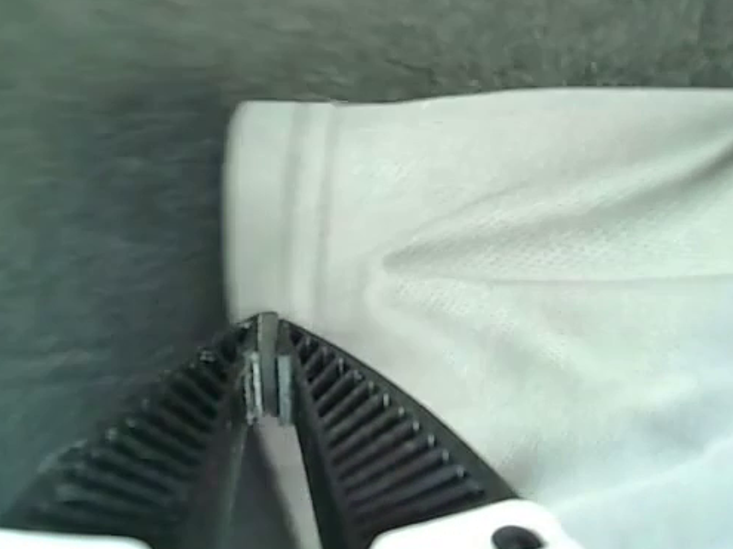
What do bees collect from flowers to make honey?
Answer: Bees collect nectar to make honey.
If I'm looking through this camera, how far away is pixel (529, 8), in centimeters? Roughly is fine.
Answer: 13 centimeters.
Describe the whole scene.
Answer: A pale, off-white piece of fabric with a stitched hem and a few soft folds lies on a dark grey-green surface. Two black ribbed gripper fingers reach in from the bottom, with their tips together near the hem. White parts of the gripper show along the bottom edge, and the image is slightly blurry.
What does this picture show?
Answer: A black ribbed gripper is at the hemmed edge of a piece of white fabric lying on a dark surface.
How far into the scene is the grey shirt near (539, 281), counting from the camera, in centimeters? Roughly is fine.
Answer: Its depth is about 15 centimeters.
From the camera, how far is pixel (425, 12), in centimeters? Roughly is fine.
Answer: Maybe 13 centimeters.
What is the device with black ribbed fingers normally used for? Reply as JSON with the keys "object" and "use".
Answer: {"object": "gripper", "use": "grasping and holding objects"}
